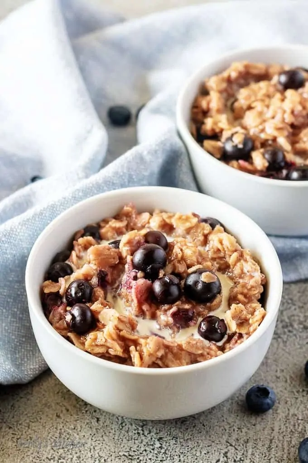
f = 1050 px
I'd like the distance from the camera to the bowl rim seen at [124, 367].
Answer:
approx. 16.6 inches
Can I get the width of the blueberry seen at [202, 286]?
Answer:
approx. 0.6 inches
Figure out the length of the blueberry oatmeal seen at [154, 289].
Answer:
approx. 3.8 inches
